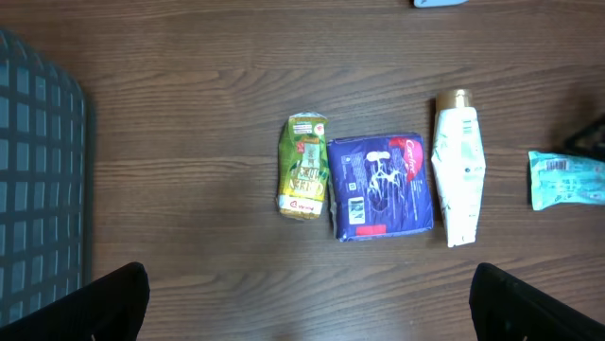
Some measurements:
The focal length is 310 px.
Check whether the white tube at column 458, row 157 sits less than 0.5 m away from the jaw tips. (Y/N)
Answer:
Y
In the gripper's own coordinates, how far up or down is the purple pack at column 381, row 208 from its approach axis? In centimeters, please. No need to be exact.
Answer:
13 cm down
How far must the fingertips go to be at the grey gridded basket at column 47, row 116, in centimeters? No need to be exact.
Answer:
About 35 cm
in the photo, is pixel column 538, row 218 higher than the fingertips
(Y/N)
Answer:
Y
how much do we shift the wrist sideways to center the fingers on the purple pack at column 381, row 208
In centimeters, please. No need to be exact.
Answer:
9 cm to the right
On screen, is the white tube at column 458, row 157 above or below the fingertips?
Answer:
Above
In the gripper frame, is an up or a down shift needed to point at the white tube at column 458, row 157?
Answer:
Down
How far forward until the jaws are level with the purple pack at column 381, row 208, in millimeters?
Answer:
About 247 mm
